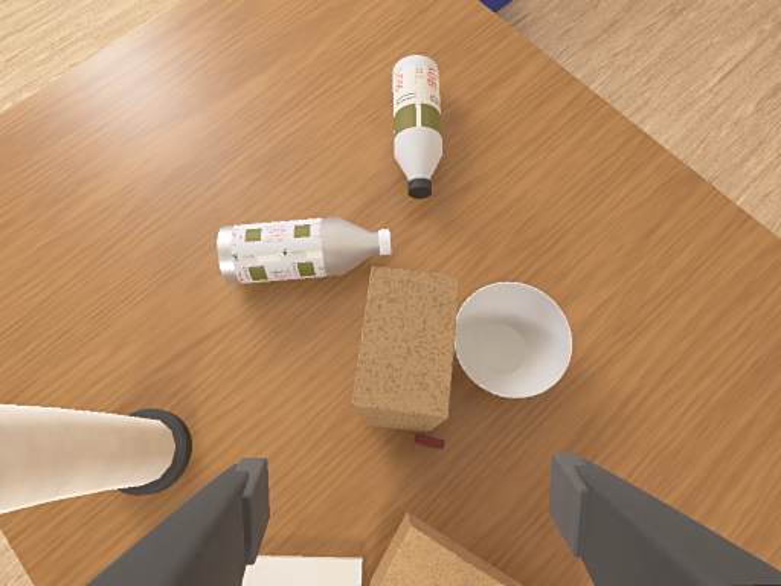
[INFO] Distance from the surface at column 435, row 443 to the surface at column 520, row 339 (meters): 0.170 meters
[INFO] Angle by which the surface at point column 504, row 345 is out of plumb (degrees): 90 degrees
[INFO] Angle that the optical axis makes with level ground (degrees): 72 degrees
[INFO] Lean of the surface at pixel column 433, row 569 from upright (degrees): 90 degrees
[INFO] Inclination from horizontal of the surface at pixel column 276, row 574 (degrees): 0 degrees
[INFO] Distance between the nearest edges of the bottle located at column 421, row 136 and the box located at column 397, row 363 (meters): 0.175 meters
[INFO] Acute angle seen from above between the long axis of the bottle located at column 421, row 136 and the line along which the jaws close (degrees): 90 degrees
